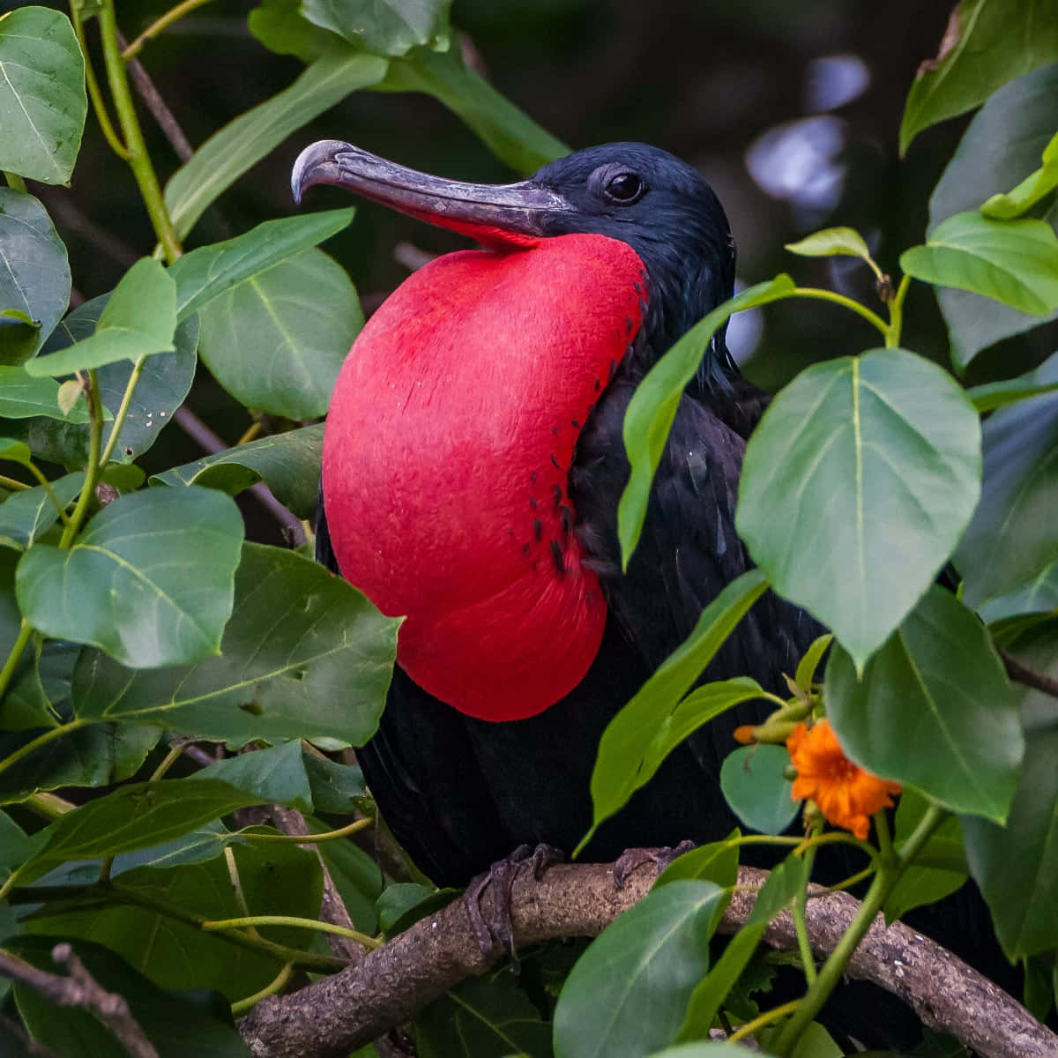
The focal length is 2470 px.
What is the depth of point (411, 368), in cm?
98.8
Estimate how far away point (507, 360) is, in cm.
98.7
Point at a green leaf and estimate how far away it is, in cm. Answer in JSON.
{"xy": [264, 665], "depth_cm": 84.8}
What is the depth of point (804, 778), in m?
0.74
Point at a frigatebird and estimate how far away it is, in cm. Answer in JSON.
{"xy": [540, 501], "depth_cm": 98.6}
